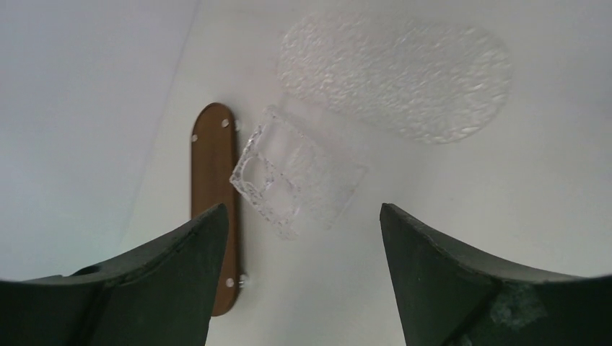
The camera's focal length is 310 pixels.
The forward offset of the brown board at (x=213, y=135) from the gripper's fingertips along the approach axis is 26.0 centimetres.
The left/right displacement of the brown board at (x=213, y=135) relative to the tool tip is 13.9 centimetres left.
